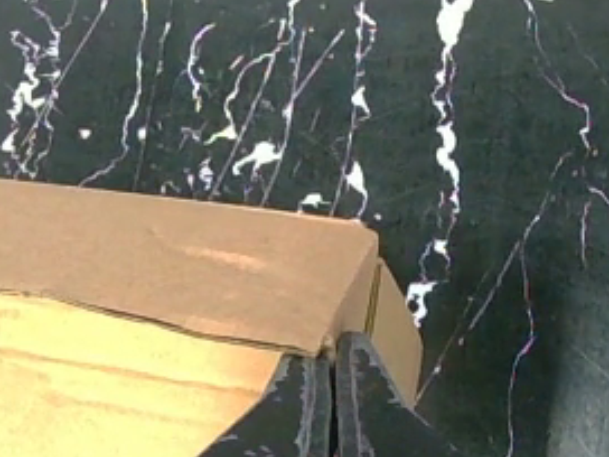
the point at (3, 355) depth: 16.9 cm
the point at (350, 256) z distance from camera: 16.2 cm
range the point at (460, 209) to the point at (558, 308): 5.5 cm
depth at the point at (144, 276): 16.0 cm
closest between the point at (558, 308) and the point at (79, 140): The point at (558, 308)
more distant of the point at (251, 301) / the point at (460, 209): The point at (460, 209)
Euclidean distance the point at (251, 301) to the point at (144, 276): 2.2 cm
